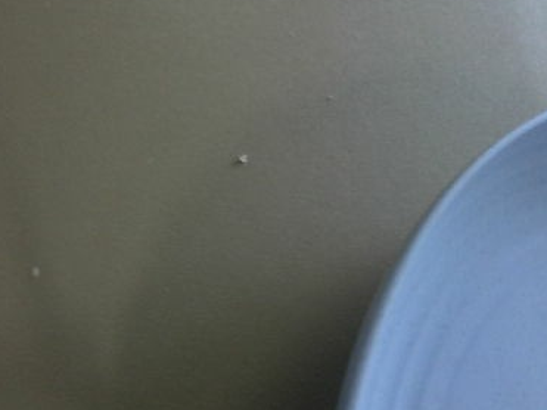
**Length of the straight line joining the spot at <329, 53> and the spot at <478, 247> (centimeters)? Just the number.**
7.8

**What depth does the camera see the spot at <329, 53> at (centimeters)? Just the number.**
22.4

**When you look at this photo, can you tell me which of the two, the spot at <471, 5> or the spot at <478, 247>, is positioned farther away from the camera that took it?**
spot at <471, 5>

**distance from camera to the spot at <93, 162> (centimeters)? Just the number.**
18.9

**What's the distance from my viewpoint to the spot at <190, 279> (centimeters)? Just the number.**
19.5

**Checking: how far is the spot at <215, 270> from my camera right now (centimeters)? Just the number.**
19.9

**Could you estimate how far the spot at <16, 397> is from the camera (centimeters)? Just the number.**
17.5

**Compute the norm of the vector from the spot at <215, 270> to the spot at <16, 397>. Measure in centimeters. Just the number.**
6.1

